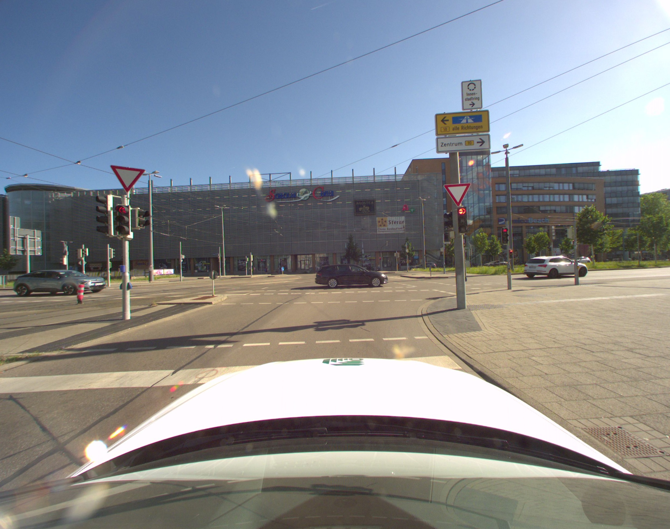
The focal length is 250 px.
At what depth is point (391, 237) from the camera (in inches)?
2451

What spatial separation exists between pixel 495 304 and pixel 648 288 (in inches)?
302

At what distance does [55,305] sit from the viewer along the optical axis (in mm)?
10977

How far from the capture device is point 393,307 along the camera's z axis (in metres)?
8.73

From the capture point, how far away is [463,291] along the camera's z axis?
42.1 feet

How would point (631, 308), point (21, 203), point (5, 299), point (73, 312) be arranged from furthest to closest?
point (21, 203) → point (5, 299) → point (73, 312) → point (631, 308)

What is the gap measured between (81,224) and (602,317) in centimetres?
9857

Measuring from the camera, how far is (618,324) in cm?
515

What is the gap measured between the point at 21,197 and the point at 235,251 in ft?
194

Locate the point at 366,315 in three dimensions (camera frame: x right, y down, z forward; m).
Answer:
(0.81, 1.55, 7.46)

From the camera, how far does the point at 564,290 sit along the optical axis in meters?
11.0

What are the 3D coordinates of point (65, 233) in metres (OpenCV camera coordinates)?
(-75.50, -7.97, 68.95)

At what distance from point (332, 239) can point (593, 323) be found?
5846cm

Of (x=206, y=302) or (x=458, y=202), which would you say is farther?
(x=206, y=302)

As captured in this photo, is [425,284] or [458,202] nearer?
[458,202]

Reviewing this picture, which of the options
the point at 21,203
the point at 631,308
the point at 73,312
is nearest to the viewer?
the point at 631,308

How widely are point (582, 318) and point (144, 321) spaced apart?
10.9 meters

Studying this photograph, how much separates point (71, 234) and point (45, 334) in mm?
93979

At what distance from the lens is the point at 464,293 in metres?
12.0

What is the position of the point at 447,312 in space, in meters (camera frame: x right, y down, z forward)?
(3.18, 1.45, 7.38)

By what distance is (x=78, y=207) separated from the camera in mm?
66413

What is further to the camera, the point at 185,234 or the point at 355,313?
the point at 185,234

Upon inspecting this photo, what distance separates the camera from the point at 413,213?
6181 cm
